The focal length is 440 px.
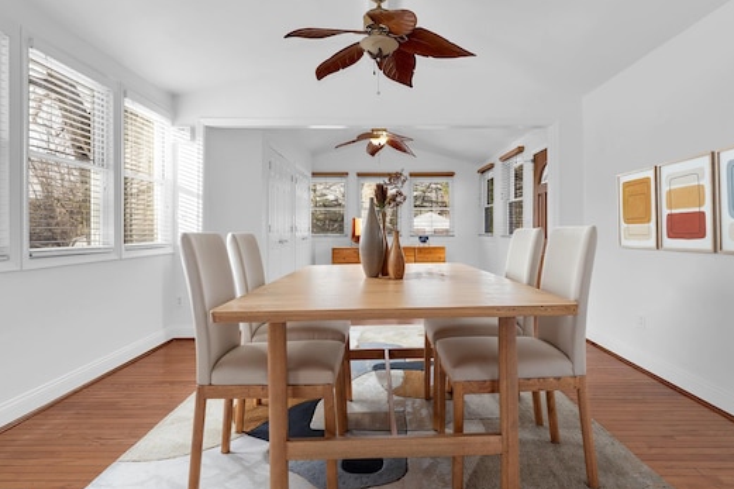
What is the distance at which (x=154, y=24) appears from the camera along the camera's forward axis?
3.04 meters

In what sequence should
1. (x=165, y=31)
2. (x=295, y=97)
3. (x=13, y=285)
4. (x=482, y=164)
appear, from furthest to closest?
(x=482, y=164) → (x=295, y=97) → (x=165, y=31) → (x=13, y=285)

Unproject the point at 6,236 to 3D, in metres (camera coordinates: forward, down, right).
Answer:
(2.51, -0.05, -2.00)

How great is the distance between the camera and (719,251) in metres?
2.58

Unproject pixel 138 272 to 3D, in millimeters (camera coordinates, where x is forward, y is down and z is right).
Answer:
(3807, 232, -1931)

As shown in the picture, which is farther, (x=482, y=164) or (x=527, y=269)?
(x=482, y=164)

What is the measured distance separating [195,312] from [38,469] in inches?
44.0

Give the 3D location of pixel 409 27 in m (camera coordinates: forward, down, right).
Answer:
(1.84, -0.94, 0.19)

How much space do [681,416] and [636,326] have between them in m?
1.05

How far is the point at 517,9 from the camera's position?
114 inches

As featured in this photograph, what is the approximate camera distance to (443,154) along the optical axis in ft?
26.9

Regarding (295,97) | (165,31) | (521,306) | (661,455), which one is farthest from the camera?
(295,97)

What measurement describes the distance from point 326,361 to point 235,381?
35cm

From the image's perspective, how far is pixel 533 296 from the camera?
158 cm

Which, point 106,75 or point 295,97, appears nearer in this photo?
point 106,75

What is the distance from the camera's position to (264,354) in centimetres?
185

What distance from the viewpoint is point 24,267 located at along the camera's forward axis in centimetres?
261

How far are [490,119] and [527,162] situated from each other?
171cm

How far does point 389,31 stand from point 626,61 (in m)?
2.51

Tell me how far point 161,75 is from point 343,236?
4948 millimetres

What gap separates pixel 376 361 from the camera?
3.59 metres

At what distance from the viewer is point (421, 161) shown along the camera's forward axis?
831 cm

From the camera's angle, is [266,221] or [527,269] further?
[266,221]
